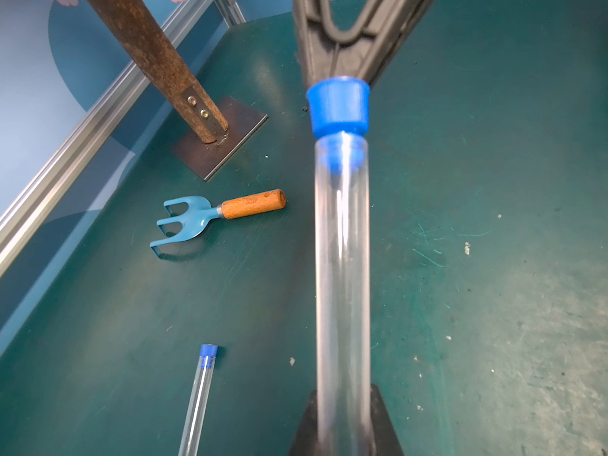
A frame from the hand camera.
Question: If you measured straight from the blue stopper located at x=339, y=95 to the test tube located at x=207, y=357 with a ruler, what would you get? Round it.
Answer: 10 in

